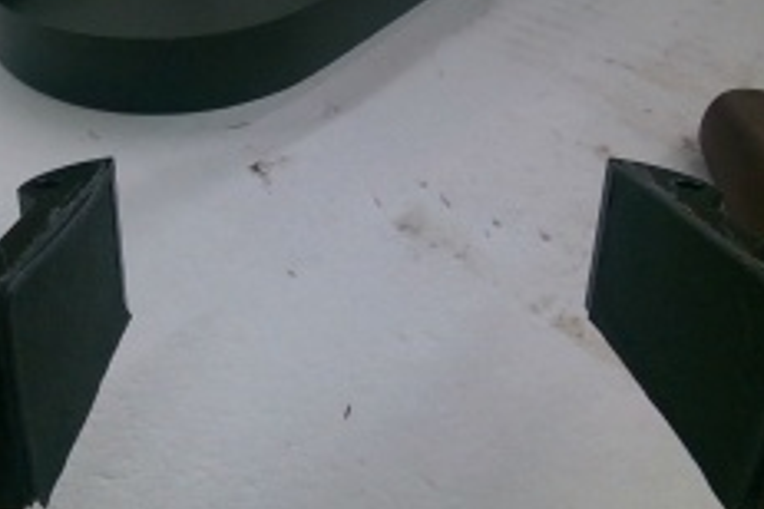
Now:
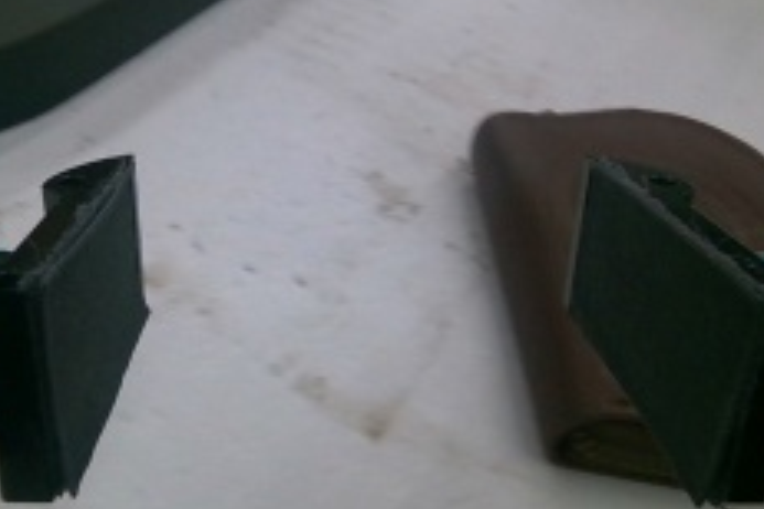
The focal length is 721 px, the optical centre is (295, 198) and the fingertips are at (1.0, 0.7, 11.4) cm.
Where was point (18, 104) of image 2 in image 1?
[271, 75]
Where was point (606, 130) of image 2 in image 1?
out of view
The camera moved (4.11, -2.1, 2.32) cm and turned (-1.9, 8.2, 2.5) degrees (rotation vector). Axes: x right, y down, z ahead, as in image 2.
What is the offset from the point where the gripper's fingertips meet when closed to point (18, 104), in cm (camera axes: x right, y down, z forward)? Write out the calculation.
Match in image 1: (271, 75)
Lens distortion: small
With the camera's turn undone = (271, 75) rotated by (1.9, -8.2, -2.5) degrees = (160, 52)
Shift in x = 160 − 18 = 142 px
Pixels from centre = 160 − 295 = -135 px
Depth = (focal length × move right − pixels from centre × move ahead) / shift = (721 × 4.11 − (-135) × 2.32) / 142 = (2963.31 − (-313.2)) / 142 = 3276.51 / 142 = 23.1 cm
Right of the camera = (x − centre x) × depth / focal length = (18 − 295) × 23.1 / 721 = -8.9 cm
Down from the camera = (y − centre y) × depth / focal length = (104 − 198) × 23.1 / 721 = -3.0 cm
From the fingertips = (right, down, depth) − fingertips = (-8.9, -3.0, 23.1) − (1.0, 0.7, 11.4) = (-9.9, -3.7, 11.7) cm
Between the fingers? no
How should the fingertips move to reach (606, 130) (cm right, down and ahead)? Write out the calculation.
Match in image 1: out of view, so can't triangulate
Estimated depth ≈ 21.1 cm
Right of the camera = (x − centre x) × depth / focal length = (606 − 295) × 21.1 / 721 = 9.1 cm
Down from the camera = (y − centre y) × depth / focal length = (130 − 198) × 21.1 / 721 = -2.0 cm
From the fingertips = (right, down, depth) − fingertips = (9.1, -2.0, 21.1) − (1.0, 0.7, 11.4) = (8.1, -2.7, 9.7) cm
Between the fingers? no
